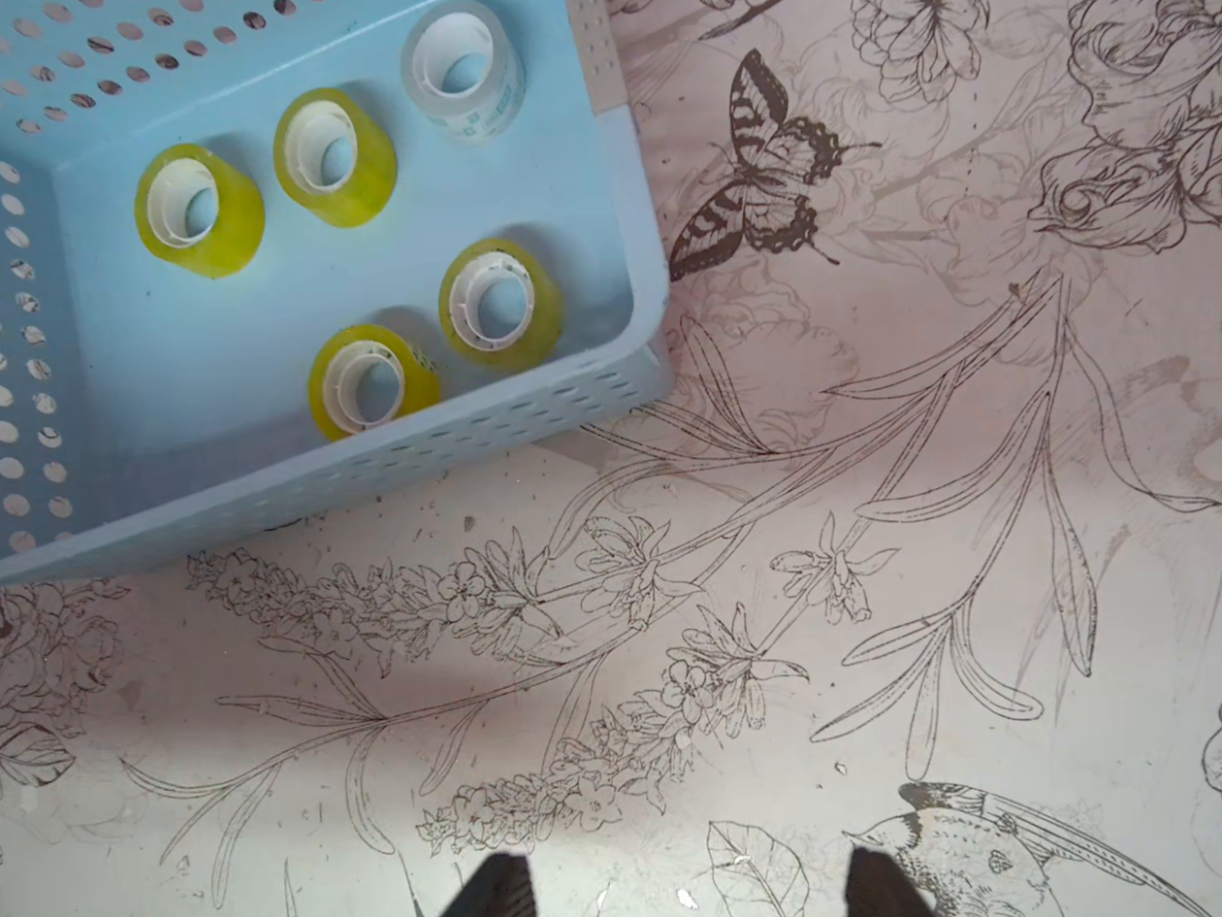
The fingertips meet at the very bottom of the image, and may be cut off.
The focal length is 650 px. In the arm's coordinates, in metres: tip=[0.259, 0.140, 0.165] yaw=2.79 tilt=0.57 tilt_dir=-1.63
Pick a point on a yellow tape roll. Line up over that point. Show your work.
Yellow tape roll: at (214, 247)
Spot straight below the gripper: (766, 703)
Error right in the picture ~ -0.238 m
Error up in the picture ~ 0.176 m
Picture right, in the arm's axes = (cos(yaw), sin(yaw)) = (cos(2.79), sin(2.79)) = (-0.939, 0.344)
Picture up, in the arm's axes = (-sin(yaw), cos(yaw)) = (-0.344, -0.939)
Move = error right * picture right + error up * picture up = -0.238 * (-0.939, 0.344) + 0.176 * (-0.344, -0.939) = (0.163, -0.247) m
Goal = tip + move = (0.259, 0.140) + (0.163, -0.247) = (0.422, -0.107) m
Distance to move = sqrt(0.163**2 + (-0.247)**2) = 0.296 m
Lined up to begin with (within 0.02 m)? 0.296 >= 0.02, so no
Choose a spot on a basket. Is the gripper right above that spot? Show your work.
Basket: at (20, 69)
Spot straight below the gripper: (766, 703)
Error right in the picture ~ -0.304 m
Error up in the picture ~ 0.237 m
Picture right, in the arm's axes = (cos(yaw), sin(yaw)) = (cos(2.79), sin(2.79)) = (-0.939, 0.344)
Picture up, in the arm's axes = (-sin(yaw), cos(yaw)) = (-0.344, -0.939)
Move = error right * picture right + error up * picture up = -0.304 * (-0.939, 0.344) + 0.237 * (-0.344, -0.939) = (0.204, -0.327) m
Goal = tip + move = (0.259, 0.140) + (0.204, -0.327) = (0.463, -0.187) m
Distance to move = sqrt(0.204**2 + (-0.327)**2) = 0.385 m
Lined up (within 0.02 m)? 0.385 >= 0.02, so no
